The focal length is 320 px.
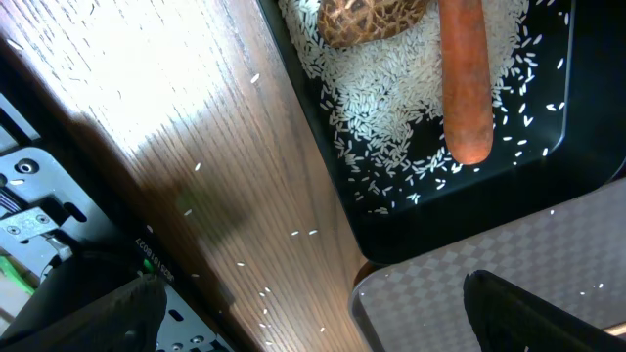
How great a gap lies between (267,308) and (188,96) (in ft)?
0.68

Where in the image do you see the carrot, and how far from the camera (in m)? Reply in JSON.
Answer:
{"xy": [465, 78], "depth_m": 0.178}

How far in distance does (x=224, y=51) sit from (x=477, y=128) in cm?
15.6

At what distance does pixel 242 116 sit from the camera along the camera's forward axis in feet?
0.66

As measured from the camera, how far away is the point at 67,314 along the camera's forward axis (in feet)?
0.54

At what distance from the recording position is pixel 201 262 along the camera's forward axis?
259mm

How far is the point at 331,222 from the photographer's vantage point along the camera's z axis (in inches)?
10.05

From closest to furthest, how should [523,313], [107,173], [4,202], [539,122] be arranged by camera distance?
[523,313]
[4,202]
[107,173]
[539,122]

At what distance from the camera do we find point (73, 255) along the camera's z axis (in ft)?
0.66

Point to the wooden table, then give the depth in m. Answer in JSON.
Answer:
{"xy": [196, 166], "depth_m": 0.215}

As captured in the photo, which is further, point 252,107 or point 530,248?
point 530,248

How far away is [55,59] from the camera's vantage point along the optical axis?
0.17 m

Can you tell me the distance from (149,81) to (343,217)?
0.16 metres

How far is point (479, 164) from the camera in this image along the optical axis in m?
0.24

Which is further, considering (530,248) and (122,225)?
(530,248)

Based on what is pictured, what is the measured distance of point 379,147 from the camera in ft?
0.73

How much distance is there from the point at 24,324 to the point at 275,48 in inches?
7.59

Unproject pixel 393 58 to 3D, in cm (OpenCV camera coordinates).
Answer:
(4.7, -7.1, 19.1)

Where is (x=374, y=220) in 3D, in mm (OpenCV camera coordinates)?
(47, 35, 253)
